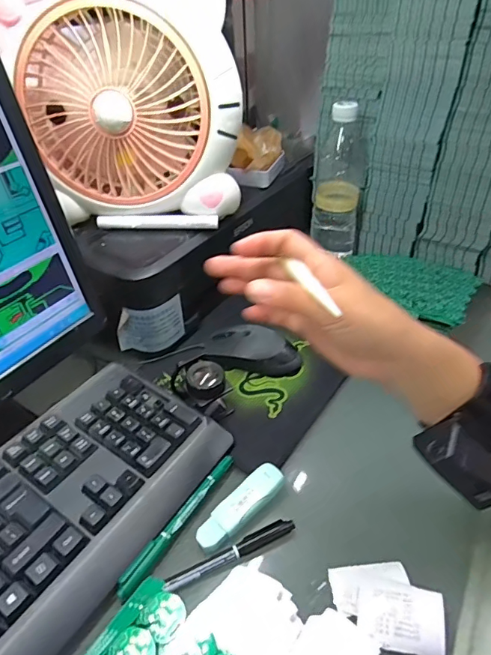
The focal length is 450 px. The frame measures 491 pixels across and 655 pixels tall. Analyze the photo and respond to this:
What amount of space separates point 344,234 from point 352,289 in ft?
1.324

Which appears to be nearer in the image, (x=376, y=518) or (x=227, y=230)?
(x=376, y=518)

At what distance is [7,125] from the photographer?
370mm

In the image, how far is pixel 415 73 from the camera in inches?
21.53

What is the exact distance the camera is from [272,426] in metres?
0.453

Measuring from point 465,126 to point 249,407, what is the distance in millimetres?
431

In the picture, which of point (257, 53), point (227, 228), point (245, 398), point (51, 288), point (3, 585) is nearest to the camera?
point (3, 585)

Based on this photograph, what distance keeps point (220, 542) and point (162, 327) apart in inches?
9.67

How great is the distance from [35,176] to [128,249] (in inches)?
5.13

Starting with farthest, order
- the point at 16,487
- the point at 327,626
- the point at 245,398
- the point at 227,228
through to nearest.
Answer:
the point at 227,228 > the point at 245,398 > the point at 16,487 > the point at 327,626

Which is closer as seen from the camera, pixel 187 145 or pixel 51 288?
pixel 51 288

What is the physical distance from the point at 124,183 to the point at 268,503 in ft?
1.238

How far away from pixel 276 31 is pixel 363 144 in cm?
128.3

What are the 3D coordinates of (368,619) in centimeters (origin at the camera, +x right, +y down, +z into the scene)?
(8.6, 20.3, 31.3)

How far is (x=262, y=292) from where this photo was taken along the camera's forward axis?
304mm

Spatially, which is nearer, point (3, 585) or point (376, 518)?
point (3, 585)

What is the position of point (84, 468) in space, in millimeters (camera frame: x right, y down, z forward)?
(-138, 122, 387)

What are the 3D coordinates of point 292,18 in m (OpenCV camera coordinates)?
(0.165, -1.090, 1.585)

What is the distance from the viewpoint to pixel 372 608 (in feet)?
1.041

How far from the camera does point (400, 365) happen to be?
302 millimetres

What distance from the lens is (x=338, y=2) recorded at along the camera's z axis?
57.7 cm

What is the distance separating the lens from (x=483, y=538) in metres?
0.358

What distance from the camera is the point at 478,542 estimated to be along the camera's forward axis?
356mm
